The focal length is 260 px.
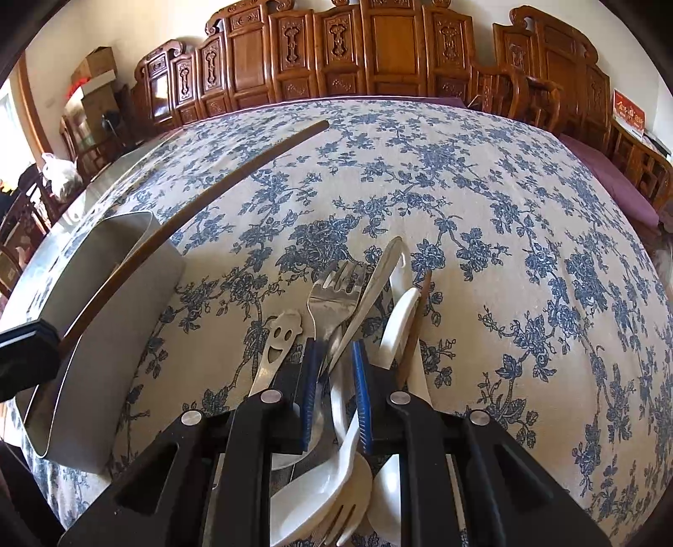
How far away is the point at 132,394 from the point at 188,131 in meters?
0.679

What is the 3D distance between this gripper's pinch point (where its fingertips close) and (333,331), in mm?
13

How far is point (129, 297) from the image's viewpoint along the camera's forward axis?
5.24 inches

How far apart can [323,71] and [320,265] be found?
1177 millimetres

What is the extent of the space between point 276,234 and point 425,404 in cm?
16.8

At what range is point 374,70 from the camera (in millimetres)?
830

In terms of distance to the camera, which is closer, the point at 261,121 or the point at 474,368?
the point at 474,368

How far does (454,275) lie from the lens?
0.159 m

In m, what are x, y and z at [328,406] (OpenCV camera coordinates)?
(-0.003, 0.061, 0.119)

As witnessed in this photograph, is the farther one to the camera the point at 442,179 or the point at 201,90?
the point at 201,90

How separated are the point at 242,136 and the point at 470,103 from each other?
0.865m

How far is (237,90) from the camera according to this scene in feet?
3.271

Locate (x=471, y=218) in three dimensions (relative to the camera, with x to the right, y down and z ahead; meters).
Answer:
(0.115, -0.055, 0.192)

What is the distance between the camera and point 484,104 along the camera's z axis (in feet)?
2.045

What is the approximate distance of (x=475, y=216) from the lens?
19.3 cm

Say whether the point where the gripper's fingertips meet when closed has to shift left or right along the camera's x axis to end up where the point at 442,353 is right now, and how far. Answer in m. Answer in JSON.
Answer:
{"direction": "right", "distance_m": 0.058}

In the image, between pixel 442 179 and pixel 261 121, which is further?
pixel 261 121

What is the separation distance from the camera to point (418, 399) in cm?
7.7

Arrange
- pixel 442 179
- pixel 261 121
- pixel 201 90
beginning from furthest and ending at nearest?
pixel 201 90
pixel 261 121
pixel 442 179

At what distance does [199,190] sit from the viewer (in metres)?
0.278

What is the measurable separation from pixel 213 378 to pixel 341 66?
1.244 meters

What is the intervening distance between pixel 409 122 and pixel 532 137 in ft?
0.846

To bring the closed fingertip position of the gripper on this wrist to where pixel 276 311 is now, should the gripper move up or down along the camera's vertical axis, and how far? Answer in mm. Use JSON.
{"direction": "up", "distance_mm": 20}

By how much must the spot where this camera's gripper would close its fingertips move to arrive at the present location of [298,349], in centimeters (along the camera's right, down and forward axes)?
(-2.2, 0.0, 1.2)

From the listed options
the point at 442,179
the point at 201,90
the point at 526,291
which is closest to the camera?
the point at 526,291

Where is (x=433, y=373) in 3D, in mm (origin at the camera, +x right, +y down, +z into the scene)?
(52, 47, 123)

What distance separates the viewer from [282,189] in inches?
9.61
